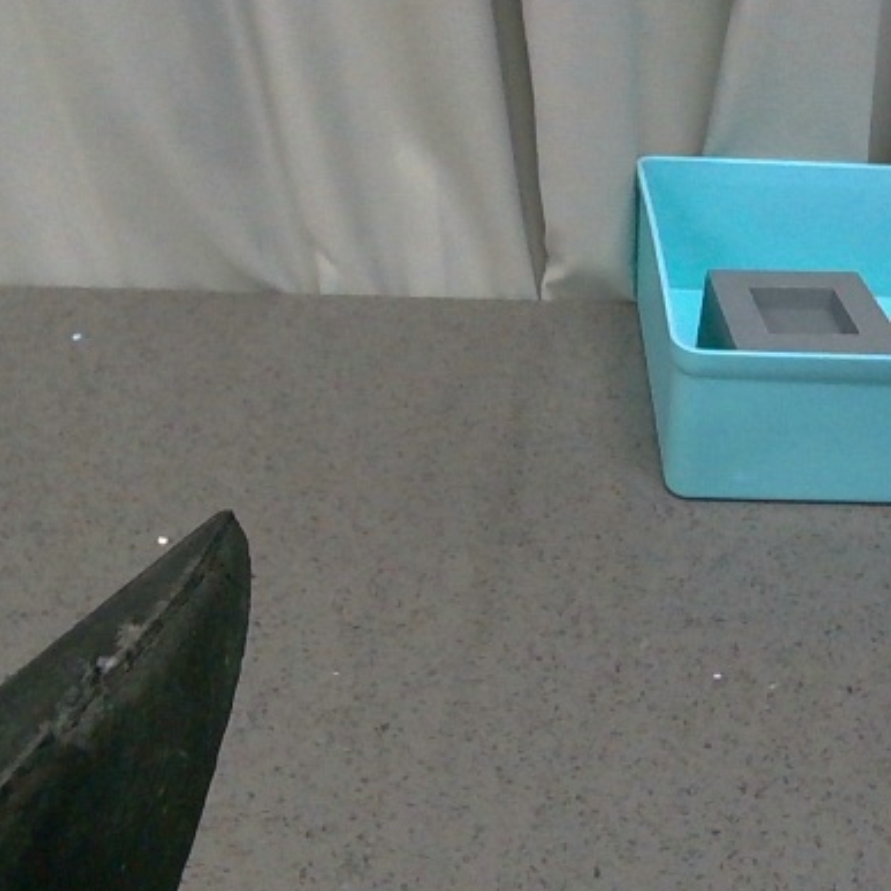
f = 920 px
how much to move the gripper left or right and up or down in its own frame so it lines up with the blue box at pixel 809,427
Right by 124 millimeters / down by 184 millimeters
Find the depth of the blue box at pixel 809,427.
450 millimeters
